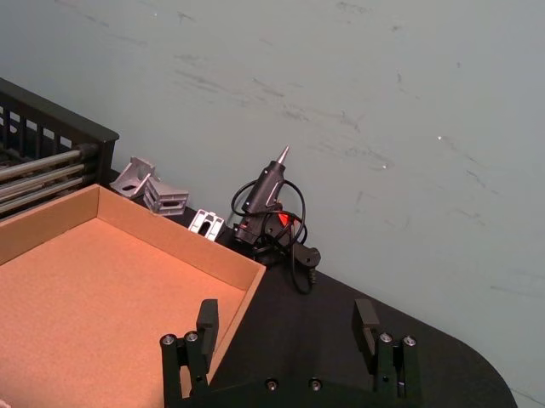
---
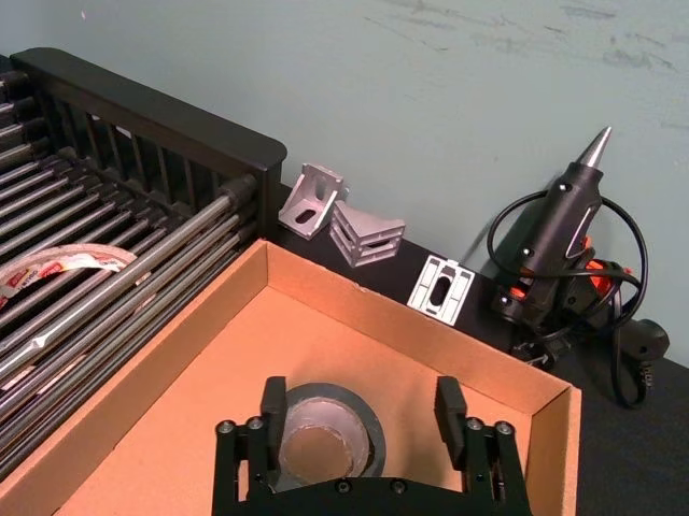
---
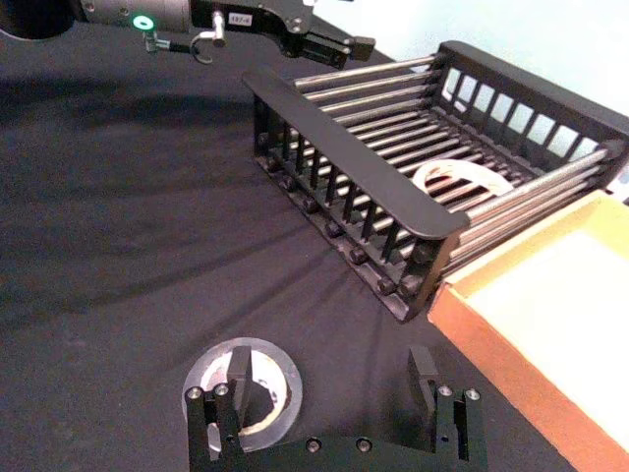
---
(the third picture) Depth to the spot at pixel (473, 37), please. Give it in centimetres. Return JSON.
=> {"value_cm": 50.2}
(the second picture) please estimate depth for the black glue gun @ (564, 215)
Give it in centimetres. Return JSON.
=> {"value_cm": 24.1}
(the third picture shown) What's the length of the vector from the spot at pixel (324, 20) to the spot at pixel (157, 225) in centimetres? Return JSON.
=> {"value_cm": 62.1}
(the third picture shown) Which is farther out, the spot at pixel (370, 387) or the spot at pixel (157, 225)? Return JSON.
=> {"value": "spot at pixel (157, 225)"}
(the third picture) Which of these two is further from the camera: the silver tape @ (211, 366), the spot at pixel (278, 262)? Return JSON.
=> {"value": "spot at pixel (278, 262)"}
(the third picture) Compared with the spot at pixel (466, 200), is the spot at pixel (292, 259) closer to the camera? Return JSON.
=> {"value": true}
